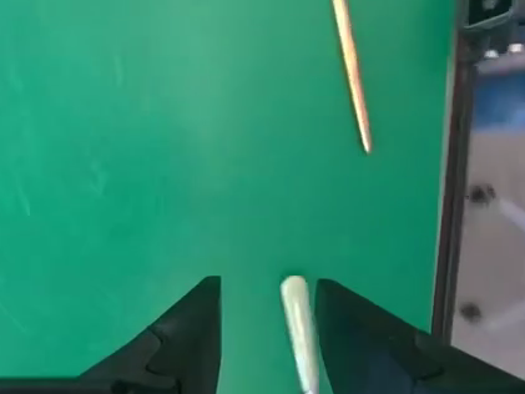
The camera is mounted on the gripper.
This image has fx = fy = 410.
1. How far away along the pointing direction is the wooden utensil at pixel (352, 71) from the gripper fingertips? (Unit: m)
The wooden utensil at pixel (352, 71) is 0.21 metres ahead.
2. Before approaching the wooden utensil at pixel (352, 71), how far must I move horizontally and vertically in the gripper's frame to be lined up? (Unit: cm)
To line the gripper up with the wooden utensil at pixel (352, 71) in its own frame, it should move 7 centimetres to the right and 6 centimetres up.
